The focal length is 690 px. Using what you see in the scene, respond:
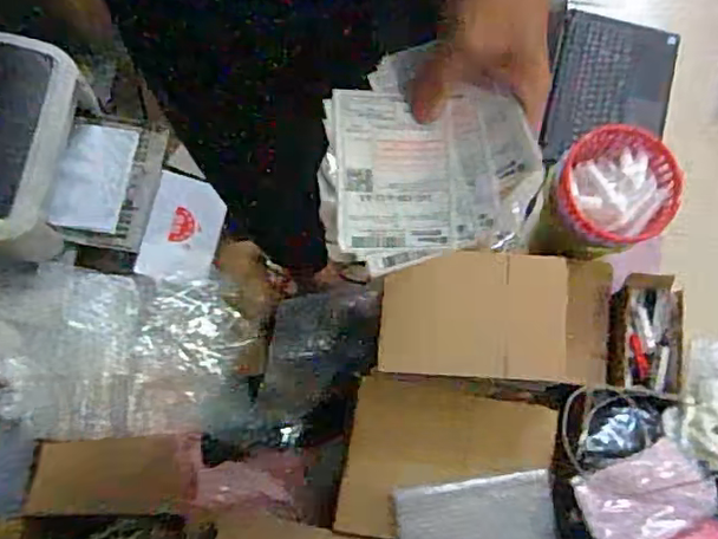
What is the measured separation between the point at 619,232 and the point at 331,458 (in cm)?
65.2

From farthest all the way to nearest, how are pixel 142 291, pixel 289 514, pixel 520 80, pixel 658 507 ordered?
pixel 142 291 → pixel 289 514 → pixel 658 507 → pixel 520 80

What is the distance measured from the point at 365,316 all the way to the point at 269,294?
7.49 inches

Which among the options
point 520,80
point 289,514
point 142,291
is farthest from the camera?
point 142,291

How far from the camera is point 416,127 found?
0.441 m

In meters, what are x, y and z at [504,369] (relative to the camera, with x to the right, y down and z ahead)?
(0.233, 0.160, 1.080)

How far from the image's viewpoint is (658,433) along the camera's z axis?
1.136 metres

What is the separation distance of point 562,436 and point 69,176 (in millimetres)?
1041

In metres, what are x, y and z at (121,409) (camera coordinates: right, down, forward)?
(-0.422, 0.252, 1.254)

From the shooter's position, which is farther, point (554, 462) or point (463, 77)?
point (554, 462)

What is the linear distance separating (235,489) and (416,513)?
31.8cm

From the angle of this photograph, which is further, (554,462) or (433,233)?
(554,462)

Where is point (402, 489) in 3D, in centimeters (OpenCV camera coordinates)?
(7.5, 37.6, 116.3)

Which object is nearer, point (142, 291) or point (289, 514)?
point (289, 514)

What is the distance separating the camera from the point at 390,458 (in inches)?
47.05

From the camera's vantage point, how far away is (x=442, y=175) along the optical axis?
44.0 cm

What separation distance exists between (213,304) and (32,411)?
0.353 m

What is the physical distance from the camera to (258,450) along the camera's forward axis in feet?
4.061

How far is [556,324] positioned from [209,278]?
64.5cm

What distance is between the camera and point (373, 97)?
1.436 feet

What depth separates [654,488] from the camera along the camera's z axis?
3.562ft

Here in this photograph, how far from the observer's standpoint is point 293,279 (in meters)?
1.320

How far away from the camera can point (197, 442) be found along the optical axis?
1248 millimetres
